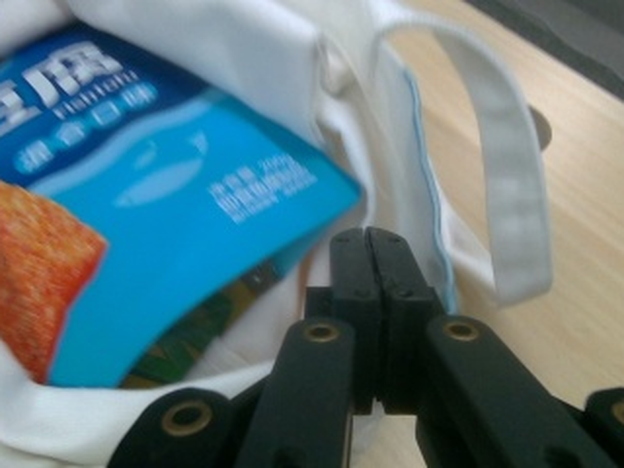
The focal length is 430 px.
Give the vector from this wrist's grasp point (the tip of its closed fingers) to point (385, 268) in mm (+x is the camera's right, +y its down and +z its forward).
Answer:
(3, 1, -25)

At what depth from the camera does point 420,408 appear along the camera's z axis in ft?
0.247

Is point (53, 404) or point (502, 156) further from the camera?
point (502, 156)

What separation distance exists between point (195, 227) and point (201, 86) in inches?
3.00

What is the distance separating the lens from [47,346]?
0.127m

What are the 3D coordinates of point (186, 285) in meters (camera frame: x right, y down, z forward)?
(-0.037, 0.015, 0.125)

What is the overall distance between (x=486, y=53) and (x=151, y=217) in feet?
0.412

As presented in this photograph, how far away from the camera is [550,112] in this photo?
299 millimetres

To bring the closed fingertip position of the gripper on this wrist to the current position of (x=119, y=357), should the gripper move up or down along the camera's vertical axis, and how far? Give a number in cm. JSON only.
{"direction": "down", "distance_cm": 2.8}

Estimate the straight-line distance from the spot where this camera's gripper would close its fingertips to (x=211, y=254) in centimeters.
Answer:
4.7

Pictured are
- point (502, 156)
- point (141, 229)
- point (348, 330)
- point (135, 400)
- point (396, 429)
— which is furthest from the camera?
point (396, 429)

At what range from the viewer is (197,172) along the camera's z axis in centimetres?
15.2

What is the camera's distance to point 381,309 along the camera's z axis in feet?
0.256

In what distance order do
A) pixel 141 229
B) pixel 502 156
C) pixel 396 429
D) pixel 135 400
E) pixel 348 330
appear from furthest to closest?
pixel 396 429 > pixel 502 156 > pixel 141 229 > pixel 135 400 > pixel 348 330

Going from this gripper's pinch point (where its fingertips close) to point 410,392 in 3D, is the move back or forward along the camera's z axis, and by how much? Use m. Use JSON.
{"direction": "back", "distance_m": 0.034}

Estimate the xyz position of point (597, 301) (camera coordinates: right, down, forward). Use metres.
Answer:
(0.162, 0.038, 0.234)

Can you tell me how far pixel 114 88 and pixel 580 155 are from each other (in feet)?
0.936

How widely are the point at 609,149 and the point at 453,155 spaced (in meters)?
0.113

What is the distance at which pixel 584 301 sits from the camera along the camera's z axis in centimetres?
23.3

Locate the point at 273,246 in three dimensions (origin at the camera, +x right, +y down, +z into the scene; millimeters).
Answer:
(-12, 4, 134)

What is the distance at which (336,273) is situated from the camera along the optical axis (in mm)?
86

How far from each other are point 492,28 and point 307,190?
0.938ft

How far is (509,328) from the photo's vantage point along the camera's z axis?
22.4 centimetres

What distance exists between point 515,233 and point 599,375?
10.9 cm

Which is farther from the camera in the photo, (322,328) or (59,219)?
(59,219)

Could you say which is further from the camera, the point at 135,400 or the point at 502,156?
the point at 502,156

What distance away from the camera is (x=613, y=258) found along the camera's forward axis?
0.246m
